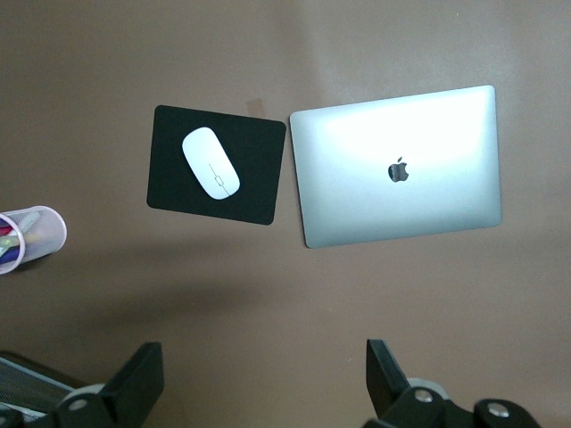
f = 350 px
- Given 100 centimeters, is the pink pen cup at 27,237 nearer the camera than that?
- yep
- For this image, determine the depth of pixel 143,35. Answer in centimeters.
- 51.7 centimeters
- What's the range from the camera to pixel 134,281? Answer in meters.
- 0.573 meters
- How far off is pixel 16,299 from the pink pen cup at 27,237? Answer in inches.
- 6.6 inches
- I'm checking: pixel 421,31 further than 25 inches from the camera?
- nope
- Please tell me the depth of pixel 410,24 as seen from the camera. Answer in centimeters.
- 49.7 centimeters
